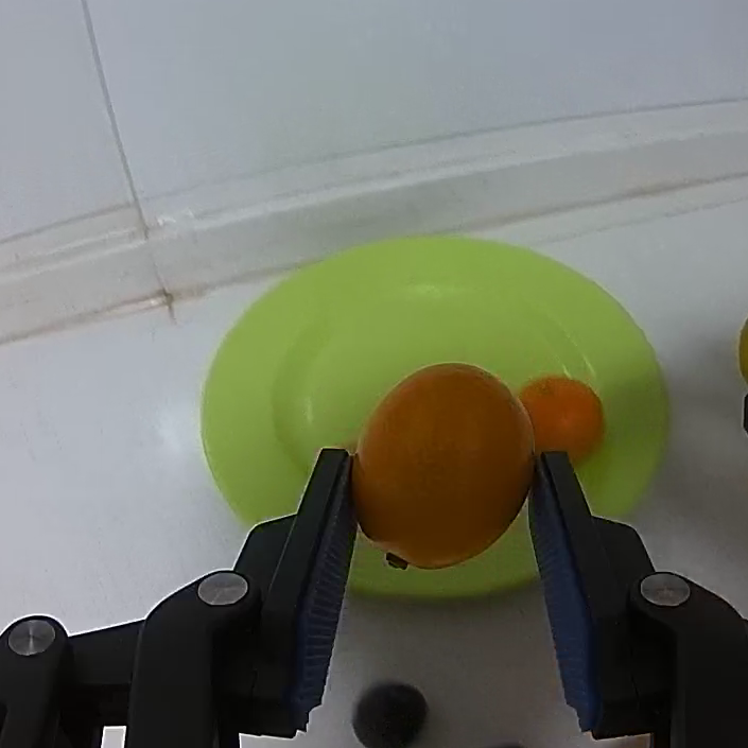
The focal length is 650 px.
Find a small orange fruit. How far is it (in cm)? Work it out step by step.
Location: (562, 416)
Edge pixels: (552, 375), (579, 461)
Apparent size = sqrt((579 - 552)**2 + (461 - 375)**2) = 90 px
True size ~ 3.8 cm
Distance from the camera = focal length * true size / apparent size = 650 * 3.8 / 90 = 27.4 cm
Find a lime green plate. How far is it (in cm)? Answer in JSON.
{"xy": [345, 347], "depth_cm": 33.5}
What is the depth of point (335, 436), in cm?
29.4
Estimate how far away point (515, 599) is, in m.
0.238
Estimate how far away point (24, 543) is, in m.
0.247
